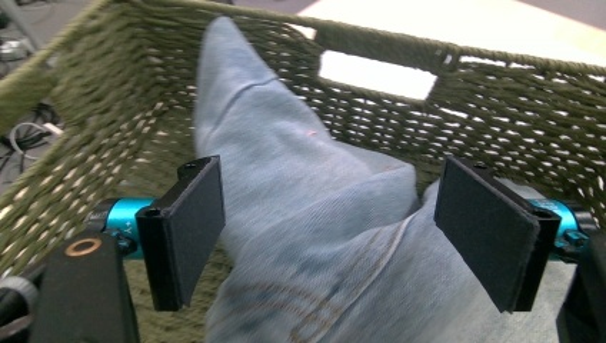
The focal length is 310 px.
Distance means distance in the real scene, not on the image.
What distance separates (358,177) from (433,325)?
63 millimetres

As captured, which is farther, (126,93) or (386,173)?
(126,93)

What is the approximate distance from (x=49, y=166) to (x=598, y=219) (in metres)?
0.381

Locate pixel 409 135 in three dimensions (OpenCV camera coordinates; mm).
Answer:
(86, -29, 251)

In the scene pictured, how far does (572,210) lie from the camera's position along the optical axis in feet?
0.256

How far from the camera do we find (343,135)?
269mm

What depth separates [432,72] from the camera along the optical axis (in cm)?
19.9

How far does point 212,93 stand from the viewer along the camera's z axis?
0.157 meters

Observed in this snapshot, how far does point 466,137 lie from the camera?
0.239 metres

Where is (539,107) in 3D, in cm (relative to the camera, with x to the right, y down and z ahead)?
(15.5, -4.2, 20.2)

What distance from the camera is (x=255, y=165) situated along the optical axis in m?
0.143

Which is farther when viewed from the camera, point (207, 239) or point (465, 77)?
point (465, 77)

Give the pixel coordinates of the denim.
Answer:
[300,207]

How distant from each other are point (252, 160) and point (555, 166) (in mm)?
241

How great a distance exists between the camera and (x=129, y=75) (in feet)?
0.781

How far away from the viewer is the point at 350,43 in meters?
0.198

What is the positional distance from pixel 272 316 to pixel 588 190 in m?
0.274

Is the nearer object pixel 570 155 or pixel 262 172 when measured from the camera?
pixel 262 172
